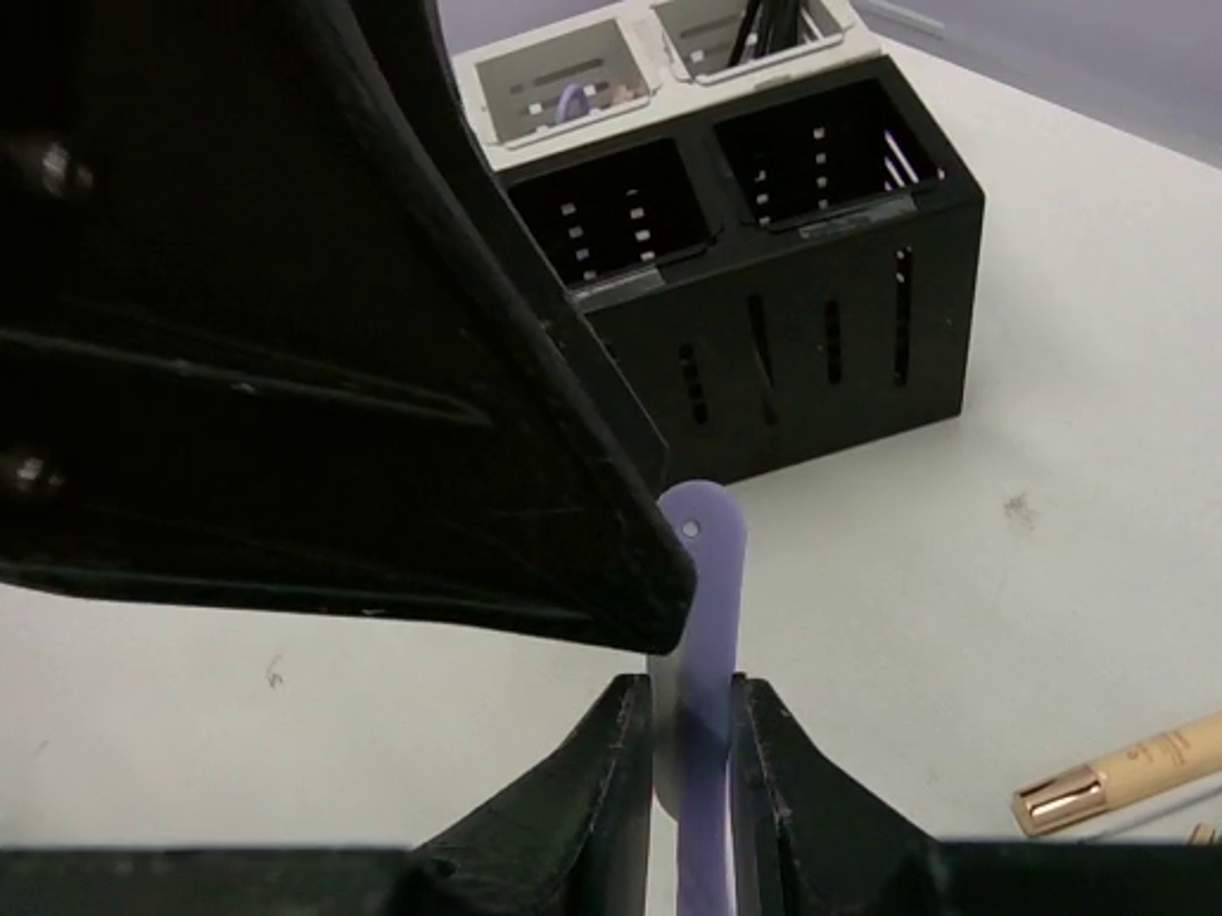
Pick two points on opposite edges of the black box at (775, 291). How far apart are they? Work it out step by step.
Actual size ≈ 16.0 cm
Opposite edges: (718, 107), (826, 451)
Size in the image = √((826 - 718)² + (451 - 107)²) = 361 px
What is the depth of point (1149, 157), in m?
0.533
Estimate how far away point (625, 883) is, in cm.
9.9
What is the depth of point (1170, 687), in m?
0.369
